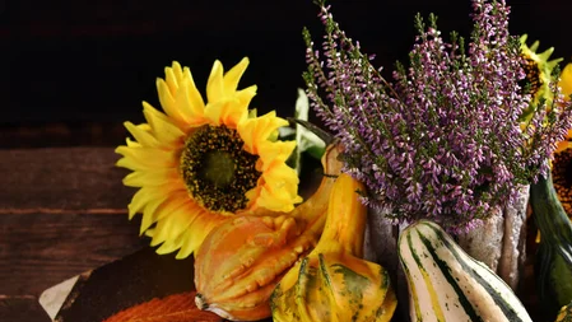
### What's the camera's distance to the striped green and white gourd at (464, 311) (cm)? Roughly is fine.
About 98 cm from the camera.

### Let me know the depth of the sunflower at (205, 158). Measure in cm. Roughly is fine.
Close to 116 cm.

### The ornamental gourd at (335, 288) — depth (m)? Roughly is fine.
Close to 1.02 m.

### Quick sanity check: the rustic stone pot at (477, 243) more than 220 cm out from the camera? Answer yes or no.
No.

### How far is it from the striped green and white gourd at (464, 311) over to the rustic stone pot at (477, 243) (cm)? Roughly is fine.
roughly 7 cm

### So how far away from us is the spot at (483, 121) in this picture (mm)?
Approximately 971 mm.

